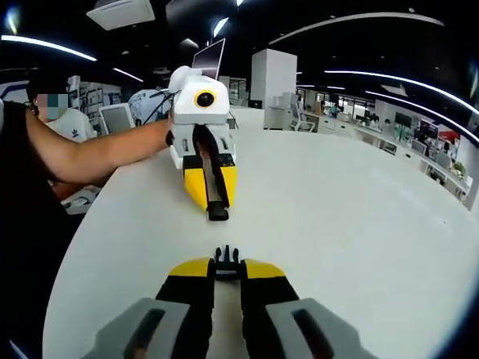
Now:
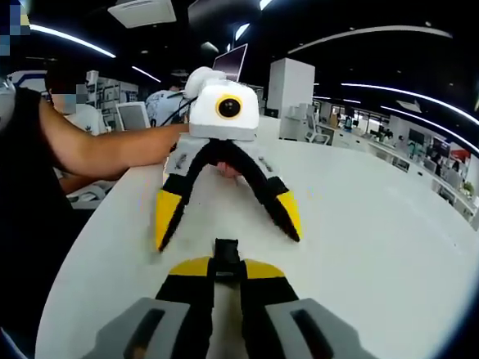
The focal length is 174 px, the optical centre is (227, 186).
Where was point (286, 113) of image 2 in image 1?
[269, 103]
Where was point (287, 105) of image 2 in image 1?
[271, 95]
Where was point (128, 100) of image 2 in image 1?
[111, 102]
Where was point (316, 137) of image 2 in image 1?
[301, 125]
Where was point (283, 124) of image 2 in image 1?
[268, 114]
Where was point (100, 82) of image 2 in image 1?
[82, 86]
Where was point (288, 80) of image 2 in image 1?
[270, 71]
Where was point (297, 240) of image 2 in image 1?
moved
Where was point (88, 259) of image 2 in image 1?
[86, 256]
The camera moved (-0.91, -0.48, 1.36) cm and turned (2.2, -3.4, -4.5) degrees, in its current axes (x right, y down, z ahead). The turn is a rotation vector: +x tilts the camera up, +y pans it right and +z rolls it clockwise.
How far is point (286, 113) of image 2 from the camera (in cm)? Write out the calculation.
Same point in image 1: (269, 103)
Lens distortion: too large to triangulate
Estimated depth: about 430.2 cm
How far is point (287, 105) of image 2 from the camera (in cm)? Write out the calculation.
Same point in image 1: (271, 95)
Lens distortion: too large to triangulate
Estimated depth: about 420.4 cm
